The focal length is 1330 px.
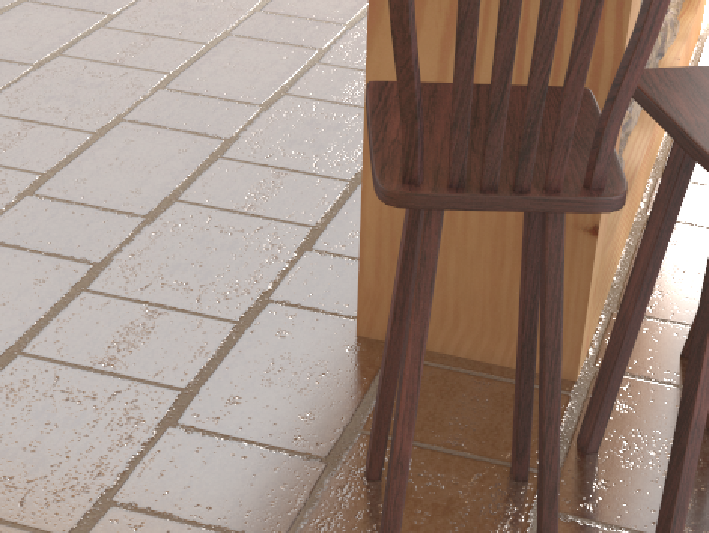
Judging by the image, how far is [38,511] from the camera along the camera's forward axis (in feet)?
8.58

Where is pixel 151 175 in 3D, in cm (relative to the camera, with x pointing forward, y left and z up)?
(388, 58, 26)

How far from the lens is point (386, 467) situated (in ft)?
9.04

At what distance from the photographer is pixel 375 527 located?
8.51ft

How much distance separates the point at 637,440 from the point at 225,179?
155 centimetres

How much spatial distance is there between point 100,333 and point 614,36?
1.37 m

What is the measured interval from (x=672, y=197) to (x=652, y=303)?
98 cm

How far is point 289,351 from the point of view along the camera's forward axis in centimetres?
312

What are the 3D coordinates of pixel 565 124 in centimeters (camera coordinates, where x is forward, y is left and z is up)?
(191, -30, 20)

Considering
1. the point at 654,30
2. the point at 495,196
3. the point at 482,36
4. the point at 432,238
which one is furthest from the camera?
the point at 482,36

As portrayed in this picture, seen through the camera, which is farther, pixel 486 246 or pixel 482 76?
pixel 486 246

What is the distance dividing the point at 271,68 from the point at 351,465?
2.17 meters

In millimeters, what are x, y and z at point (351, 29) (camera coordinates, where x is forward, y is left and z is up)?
(4975, 8, 872)

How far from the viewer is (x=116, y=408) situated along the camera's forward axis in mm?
2908

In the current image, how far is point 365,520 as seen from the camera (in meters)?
2.61

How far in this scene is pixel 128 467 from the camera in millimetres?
2736

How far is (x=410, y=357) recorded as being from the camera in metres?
2.17

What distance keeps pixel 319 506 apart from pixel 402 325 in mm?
439

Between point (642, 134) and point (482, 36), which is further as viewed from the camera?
point (642, 134)

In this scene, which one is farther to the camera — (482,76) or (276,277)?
(276,277)

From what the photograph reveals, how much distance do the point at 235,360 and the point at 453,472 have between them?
2.03 ft

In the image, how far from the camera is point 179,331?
3.18m

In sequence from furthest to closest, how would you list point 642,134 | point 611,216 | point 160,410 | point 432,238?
point 642,134 > point 611,216 > point 160,410 > point 432,238
